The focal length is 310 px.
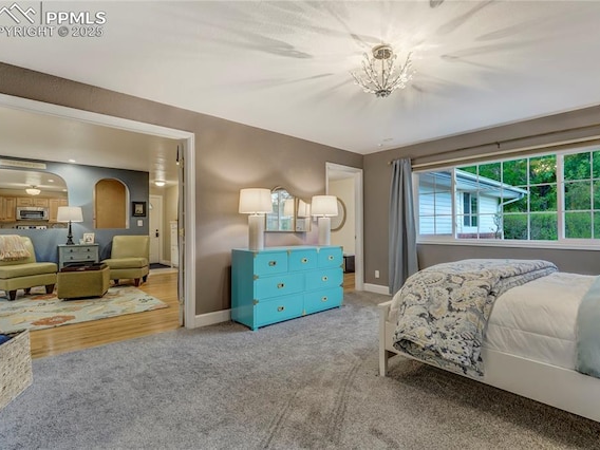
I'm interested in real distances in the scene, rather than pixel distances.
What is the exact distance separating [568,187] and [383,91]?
275 cm

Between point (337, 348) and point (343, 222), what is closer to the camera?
point (337, 348)

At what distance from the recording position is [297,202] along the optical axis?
4.40 metres

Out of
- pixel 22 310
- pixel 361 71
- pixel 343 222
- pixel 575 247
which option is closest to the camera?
pixel 361 71

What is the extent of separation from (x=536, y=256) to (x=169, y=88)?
4.34 metres

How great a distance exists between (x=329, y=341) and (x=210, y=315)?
141cm

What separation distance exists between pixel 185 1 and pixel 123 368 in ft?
8.45

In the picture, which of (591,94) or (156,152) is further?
(156,152)

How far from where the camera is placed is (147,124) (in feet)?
10.2

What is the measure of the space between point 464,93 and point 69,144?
5371 millimetres

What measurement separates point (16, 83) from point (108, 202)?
445 centimetres

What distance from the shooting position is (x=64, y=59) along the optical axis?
94.7 inches

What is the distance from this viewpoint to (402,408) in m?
1.80

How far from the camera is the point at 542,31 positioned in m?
1.95

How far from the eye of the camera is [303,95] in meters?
2.97

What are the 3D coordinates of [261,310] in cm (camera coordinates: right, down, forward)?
(-41, 91, 328)

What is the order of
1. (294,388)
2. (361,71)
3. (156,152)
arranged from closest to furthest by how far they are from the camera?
1. (294,388)
2. (361,71)
3. (156,152)

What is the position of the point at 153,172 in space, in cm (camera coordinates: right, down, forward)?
(-324, -116, 693)

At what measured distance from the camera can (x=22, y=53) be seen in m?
2.33

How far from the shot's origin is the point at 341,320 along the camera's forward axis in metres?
3.54

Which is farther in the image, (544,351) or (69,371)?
(69,371)

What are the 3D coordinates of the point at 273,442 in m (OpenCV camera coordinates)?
(-0.13, 1.09, 1.55)

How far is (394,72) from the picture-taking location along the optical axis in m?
2.48
